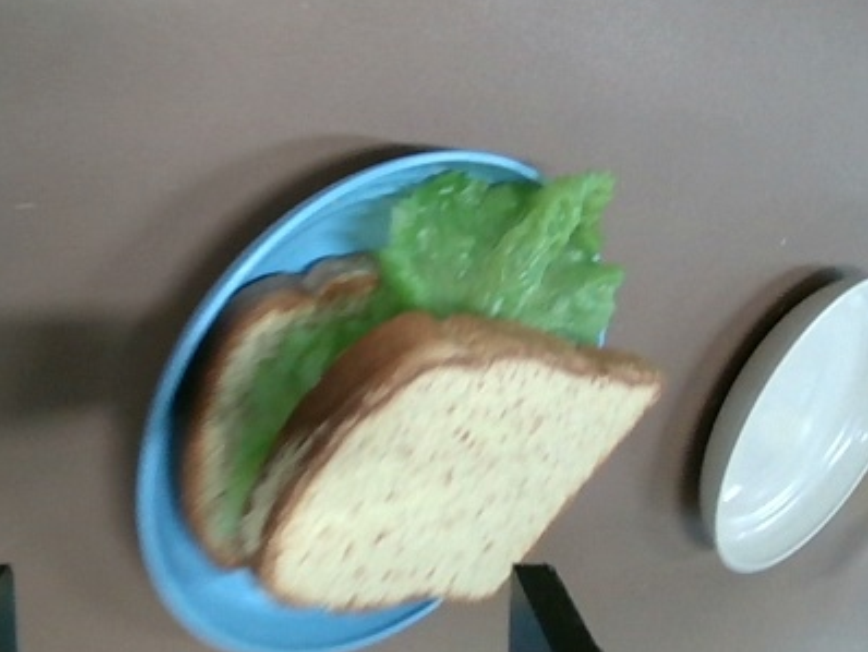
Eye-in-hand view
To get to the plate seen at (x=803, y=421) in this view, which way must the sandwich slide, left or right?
right
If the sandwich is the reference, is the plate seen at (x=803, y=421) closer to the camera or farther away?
farther
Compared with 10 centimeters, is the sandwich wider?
yes
